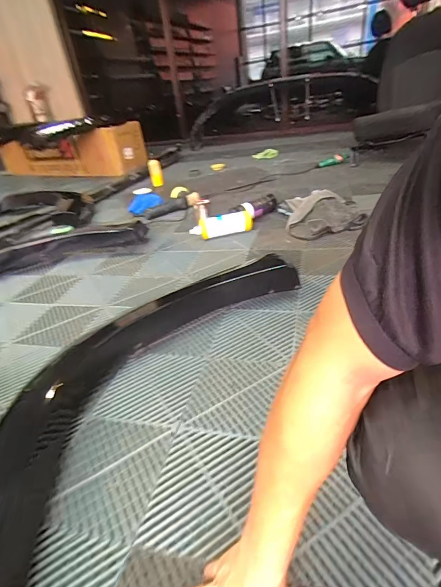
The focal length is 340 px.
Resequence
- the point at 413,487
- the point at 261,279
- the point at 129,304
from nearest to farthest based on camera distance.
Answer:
the point at 413,487 < the point at 261,279 < the point at 129,304

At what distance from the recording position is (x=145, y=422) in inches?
26.10

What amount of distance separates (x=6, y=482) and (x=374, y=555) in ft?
1.986

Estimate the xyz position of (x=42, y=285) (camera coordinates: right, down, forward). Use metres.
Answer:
(-0.636, -0.027, 1.225)

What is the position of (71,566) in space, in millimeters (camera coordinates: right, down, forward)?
(-208, 383, 471)

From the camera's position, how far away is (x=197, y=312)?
886mm

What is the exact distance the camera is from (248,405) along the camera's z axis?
0.669 meters

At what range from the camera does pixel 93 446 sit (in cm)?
63.7

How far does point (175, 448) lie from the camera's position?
23.91 inches

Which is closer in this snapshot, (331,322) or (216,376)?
(331,322)

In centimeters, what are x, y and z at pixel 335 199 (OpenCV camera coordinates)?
(47.2, -38.5, 138.8)

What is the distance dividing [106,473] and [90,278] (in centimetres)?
78.3

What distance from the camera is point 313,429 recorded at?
0.946 feet

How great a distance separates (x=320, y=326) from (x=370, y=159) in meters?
2.098

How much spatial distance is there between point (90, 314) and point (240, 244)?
0.598 metres

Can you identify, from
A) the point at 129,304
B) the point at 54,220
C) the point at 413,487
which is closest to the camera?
the point at 413,487

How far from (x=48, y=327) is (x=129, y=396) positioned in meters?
0.419

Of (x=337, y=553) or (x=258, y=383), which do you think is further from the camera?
(x=258, y=383)

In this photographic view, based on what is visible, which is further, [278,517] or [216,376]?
[216,376]

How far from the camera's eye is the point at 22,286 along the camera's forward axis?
1.247 metres

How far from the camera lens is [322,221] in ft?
4.174

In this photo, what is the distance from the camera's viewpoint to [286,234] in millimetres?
1311

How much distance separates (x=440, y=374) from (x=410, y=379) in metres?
0.021
